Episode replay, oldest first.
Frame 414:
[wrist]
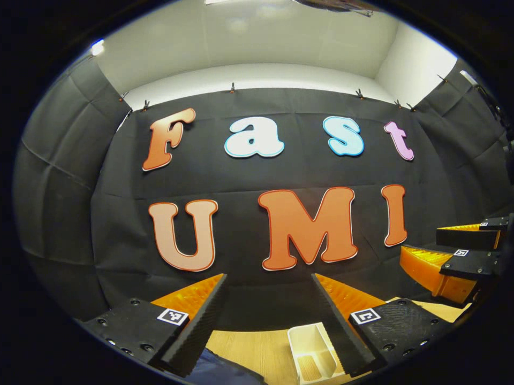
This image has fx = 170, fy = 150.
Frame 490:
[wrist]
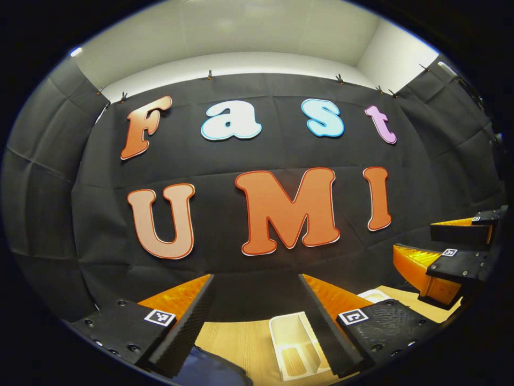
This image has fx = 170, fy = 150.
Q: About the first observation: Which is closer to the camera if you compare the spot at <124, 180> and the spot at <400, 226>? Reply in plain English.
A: Comparing the spot at <124, 180> and the spot at <400, 226>, the smaller distance from the camera belongs to the spot at <400, 226>.
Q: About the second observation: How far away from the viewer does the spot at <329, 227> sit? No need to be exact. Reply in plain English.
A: The range from the camera to the spot at <329, 227> is 54cm.
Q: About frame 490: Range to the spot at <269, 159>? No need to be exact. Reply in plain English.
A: Looking through the camera, the spot at <269, 159> is about 59cm away.
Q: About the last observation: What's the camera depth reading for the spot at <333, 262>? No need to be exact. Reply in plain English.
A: The camera is separated from the spot at <333, 262> by 54cm.
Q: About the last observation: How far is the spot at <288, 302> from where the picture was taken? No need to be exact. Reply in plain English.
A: The spot at <288, 302> lies at roughly 52cm from the camera.
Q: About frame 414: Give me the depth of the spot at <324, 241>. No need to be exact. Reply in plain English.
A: Measured from the camera, the spot at <324, 241> is 53cm away.
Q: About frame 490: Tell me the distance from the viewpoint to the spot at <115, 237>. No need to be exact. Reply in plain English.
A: The spot at <115, 237> is at a depth of 53cm.
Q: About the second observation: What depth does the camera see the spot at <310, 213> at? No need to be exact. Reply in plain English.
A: The distance between the lens and the spot at <310, 213> is 55cm.
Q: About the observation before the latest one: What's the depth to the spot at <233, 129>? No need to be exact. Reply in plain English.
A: The range from the camera to the spot at <233, 129> is 68cm.
